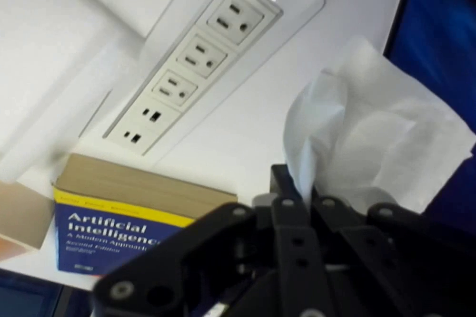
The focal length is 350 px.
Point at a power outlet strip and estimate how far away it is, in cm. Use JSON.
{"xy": [192, 67], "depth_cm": 26.2}
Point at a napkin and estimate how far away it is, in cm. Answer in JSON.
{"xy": [373, 139], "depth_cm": 15.7}
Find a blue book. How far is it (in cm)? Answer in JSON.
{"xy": [107, 243], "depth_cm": 41.2}
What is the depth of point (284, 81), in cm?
27.1
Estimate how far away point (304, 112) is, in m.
0.16
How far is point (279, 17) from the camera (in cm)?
22.9
